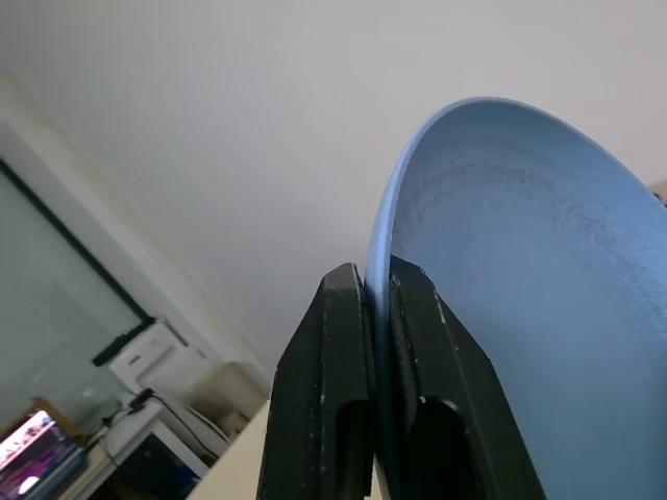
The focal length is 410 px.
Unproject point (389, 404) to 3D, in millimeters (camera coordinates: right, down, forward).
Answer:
(10, 26, 69)

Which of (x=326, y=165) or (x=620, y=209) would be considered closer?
(x=620, y=209)

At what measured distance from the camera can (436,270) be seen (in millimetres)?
131

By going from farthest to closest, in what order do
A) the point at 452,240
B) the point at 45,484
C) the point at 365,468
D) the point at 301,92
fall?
the point at 45,484
the point at 301,92
the point at 452,240
the point at 365,468

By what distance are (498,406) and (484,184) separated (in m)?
0.109

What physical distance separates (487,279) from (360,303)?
0.302 ft

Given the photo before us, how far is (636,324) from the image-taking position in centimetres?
18.0

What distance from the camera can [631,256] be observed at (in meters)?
0.186

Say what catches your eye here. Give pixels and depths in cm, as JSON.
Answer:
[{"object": "blue plate", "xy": [520, 291], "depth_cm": 15.8}]

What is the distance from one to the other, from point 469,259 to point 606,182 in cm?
8.9

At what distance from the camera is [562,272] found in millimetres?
173

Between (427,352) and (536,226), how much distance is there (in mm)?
129

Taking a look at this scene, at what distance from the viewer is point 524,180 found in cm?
16.6

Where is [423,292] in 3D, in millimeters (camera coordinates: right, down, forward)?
(17, 8, 75)

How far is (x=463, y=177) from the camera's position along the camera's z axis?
0.476ft

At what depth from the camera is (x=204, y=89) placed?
0.887 metres

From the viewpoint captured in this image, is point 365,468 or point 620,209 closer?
point 365,468

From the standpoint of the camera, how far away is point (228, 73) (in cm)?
83.9
